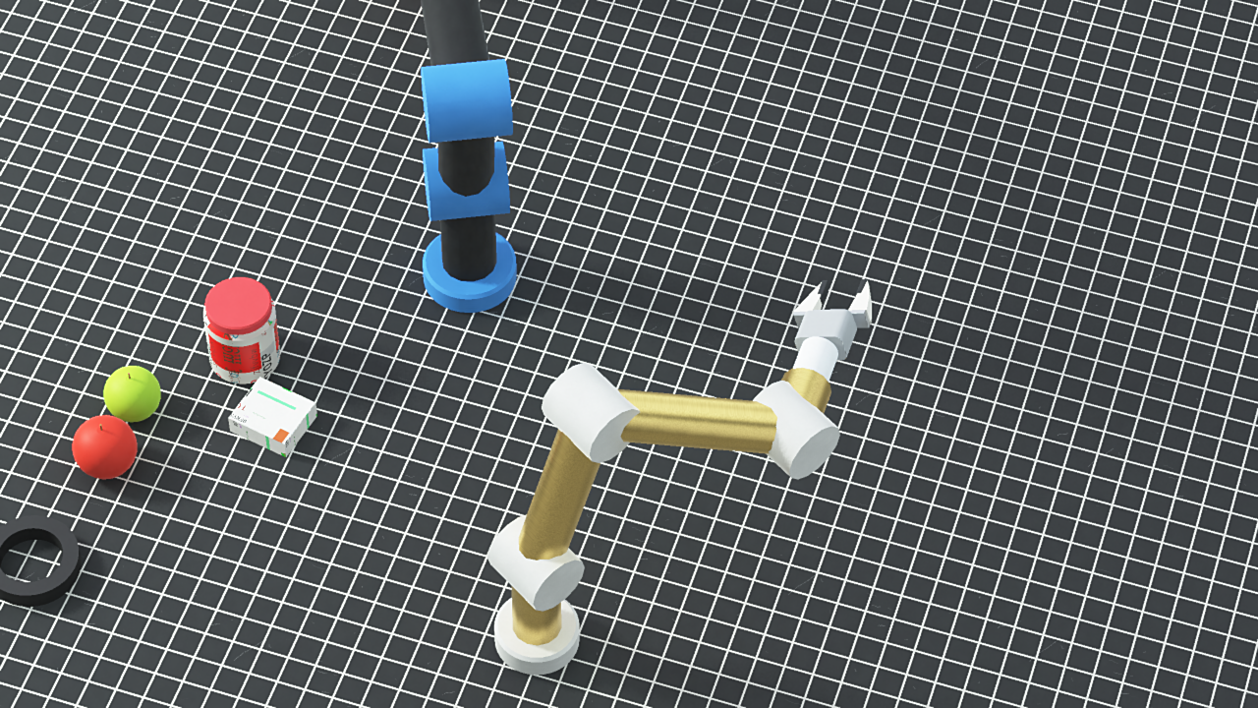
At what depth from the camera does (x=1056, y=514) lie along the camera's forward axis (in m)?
4.097

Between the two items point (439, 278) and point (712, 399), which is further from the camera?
point (439, 278)

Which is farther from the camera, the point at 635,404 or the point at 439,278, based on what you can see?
the point at 439,278

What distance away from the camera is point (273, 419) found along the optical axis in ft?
13.554

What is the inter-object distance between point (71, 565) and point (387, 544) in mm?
370

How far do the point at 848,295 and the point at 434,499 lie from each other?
596 mm

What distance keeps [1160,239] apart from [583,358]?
75.7 cm

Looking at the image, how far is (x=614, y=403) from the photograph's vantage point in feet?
12.058

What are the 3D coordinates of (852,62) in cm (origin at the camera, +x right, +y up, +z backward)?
(29.5, 38.5, -452.9)

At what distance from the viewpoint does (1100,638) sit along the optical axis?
399.2 centimetres

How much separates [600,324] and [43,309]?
2.270ft

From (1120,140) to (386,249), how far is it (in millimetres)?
964

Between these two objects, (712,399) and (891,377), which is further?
(891,377)

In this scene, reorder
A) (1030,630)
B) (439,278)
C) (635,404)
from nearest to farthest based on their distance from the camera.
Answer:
(635,404), (1030,630), (439,278)

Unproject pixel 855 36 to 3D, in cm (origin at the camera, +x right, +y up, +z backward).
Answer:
(30.1, 42.1, -455.7)

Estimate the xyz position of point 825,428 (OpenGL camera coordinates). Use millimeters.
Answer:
(213, -81, -3725)

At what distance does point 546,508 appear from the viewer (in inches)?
148.31

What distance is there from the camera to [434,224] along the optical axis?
14.283 feet

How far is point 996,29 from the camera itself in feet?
14.989

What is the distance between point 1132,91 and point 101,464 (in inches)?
56.71

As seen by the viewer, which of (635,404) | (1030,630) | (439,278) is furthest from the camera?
(439,278)

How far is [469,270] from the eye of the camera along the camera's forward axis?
4.237m

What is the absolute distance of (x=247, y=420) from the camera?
4.130m
